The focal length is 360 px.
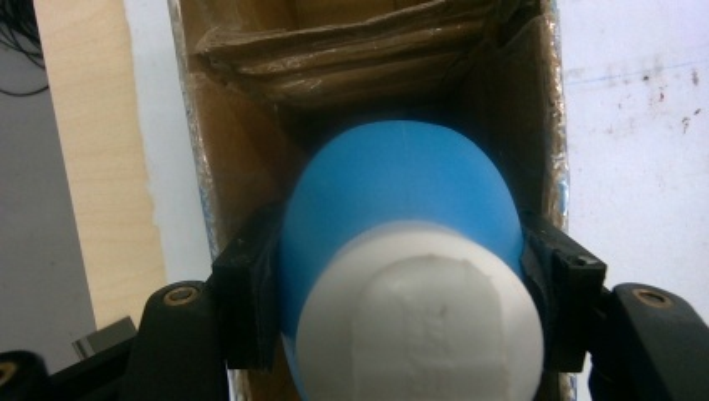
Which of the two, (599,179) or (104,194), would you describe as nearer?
(599,179)

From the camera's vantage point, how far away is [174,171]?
0.28 metres

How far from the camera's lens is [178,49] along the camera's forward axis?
10.6 cm

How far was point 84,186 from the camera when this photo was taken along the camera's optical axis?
29.9 centimetres

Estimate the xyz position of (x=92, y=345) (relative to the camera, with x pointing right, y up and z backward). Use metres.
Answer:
(-0.225, -0.126, -0.310)

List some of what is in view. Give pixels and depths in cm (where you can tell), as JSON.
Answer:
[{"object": "open cardboard box", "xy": [251, 57], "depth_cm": 12.5}, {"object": "white cap", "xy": [423, 321], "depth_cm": 5.3}, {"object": "blue bottle", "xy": [402, 208]}]

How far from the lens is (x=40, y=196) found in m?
0.93

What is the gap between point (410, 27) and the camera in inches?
4.78

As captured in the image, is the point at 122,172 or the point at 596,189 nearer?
the point at 596,189

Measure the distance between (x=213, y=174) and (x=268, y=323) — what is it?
53 mm

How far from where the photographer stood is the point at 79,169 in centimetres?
29.8

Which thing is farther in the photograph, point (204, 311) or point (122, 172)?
point (122, 172)

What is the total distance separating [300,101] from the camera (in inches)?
7.23

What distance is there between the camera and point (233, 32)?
0.377ft

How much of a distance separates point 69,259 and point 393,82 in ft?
3.58

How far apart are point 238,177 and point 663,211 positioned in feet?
0.95

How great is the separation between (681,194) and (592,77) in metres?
0.10

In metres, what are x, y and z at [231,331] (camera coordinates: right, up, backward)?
(-0.025, -0.027, -0.073)
